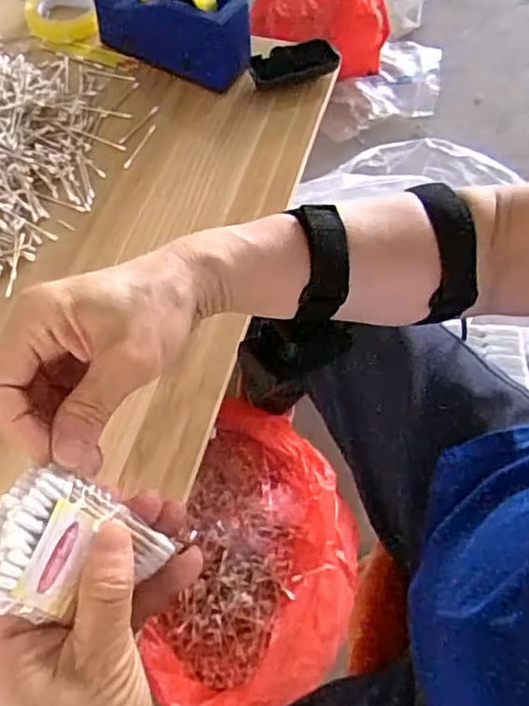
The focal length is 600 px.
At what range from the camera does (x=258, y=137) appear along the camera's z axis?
0.746 meters

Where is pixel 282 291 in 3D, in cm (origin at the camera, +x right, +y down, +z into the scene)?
(0.9, -3.5, 33.4)

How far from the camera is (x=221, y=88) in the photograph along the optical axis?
2.497 ft

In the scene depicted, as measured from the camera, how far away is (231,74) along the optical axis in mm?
747

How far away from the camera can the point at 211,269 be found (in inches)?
12.05

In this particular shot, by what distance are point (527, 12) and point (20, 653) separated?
176.8 centimetres

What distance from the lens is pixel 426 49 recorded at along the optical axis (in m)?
1.446

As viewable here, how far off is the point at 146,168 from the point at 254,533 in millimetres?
540

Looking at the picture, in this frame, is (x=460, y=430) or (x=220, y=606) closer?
(x=460, y=430)

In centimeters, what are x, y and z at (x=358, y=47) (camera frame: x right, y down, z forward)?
(22.0, -71.9, 136.6)

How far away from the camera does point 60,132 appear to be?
2.344ft

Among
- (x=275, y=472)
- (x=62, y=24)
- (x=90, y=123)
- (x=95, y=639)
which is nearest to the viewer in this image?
(x=95, y=639)

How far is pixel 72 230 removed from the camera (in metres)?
0.661

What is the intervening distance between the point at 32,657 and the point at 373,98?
4.647 feet

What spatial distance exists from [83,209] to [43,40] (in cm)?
32.2

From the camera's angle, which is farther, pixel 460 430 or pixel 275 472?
pixel 275 472

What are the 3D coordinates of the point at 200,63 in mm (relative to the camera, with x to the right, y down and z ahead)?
(-83, -375, 737)

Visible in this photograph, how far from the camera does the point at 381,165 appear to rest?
3.893 feet

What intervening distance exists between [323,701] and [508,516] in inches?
8.70

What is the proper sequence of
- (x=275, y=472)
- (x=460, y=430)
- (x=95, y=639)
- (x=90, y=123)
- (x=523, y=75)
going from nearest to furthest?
1. (x=95, y=639)
2. (x=460, y=430)
3. (x=90, y=123)
4. (x=275, y=472)
5. (x=523, y=75)

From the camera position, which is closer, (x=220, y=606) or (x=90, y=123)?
(x=90, y=123)

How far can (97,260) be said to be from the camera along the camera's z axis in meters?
0.656

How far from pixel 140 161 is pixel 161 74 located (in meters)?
0.153
